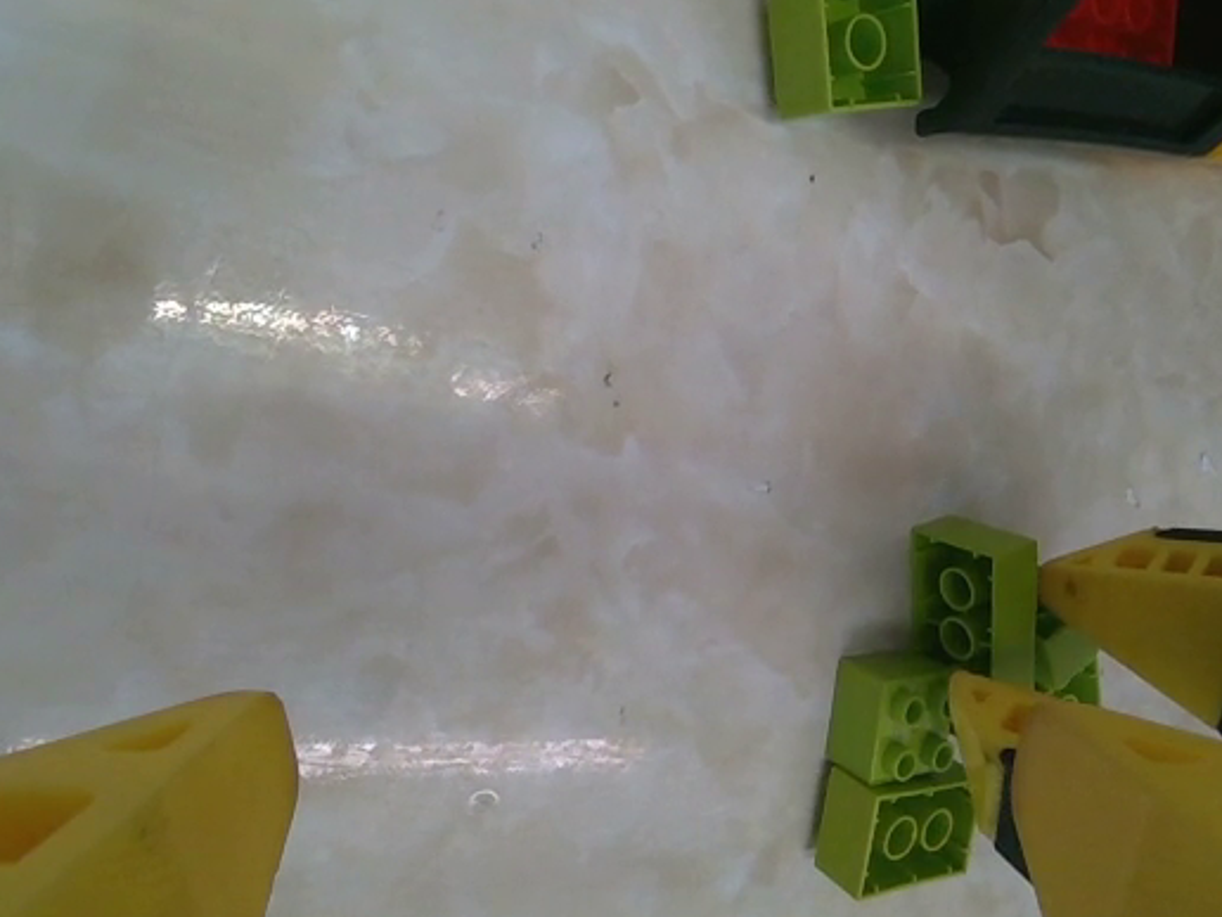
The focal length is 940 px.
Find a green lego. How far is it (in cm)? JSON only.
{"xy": [844, 43], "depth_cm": 22.2}
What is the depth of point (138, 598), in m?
0.177
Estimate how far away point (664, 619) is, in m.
0.243
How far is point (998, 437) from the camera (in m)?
0.303
